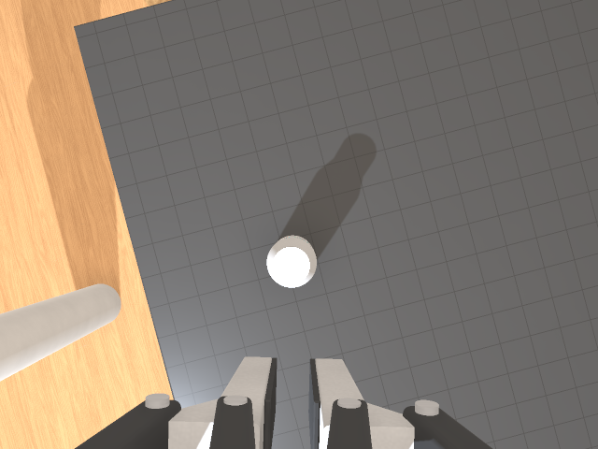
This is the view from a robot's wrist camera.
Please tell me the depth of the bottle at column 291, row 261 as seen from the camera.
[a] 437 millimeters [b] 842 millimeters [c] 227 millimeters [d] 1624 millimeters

[a] 437 millimeters

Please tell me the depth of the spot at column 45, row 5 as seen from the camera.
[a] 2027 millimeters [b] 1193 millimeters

[b] 1193 millimeters

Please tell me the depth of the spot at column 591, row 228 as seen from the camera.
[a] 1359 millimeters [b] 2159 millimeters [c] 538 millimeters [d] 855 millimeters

[c] 538 millimeters

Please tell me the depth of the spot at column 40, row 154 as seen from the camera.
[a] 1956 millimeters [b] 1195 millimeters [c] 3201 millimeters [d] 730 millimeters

[b] 1195 millimeters

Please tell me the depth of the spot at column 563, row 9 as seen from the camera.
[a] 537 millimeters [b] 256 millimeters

[a] 537 millimeters

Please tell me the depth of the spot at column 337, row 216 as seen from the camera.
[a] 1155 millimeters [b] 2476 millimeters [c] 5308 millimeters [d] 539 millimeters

[d] 539 millimeters

